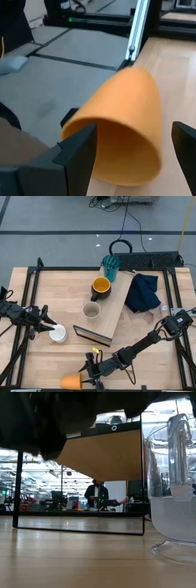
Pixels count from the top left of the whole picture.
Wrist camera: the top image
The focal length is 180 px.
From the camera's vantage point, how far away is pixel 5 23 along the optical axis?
488 mm

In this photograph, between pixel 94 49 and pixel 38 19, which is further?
pixel 38 19

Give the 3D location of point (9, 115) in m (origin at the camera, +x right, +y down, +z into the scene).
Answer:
(-0.308, 0.062, 0.651)

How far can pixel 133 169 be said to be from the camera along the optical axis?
0.475ft

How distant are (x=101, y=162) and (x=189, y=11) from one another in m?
0.516

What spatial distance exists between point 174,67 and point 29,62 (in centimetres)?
202.2

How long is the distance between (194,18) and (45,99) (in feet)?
4.368

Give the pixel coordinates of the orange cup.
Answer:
[119,125]

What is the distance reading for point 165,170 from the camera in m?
0.156

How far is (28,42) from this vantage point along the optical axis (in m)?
2.484

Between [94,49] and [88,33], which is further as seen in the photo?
[88,33]

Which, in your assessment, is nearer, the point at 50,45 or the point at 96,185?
the point at 96,185

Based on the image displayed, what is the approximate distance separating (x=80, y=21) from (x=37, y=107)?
1.155 m

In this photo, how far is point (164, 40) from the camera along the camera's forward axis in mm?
359

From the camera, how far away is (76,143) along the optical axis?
2.98 inches

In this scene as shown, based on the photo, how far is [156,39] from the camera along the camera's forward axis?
14.33 inches

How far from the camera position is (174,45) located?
33.8 cm

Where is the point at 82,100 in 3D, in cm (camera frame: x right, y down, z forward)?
(-12.2, 2.1, 148.1)
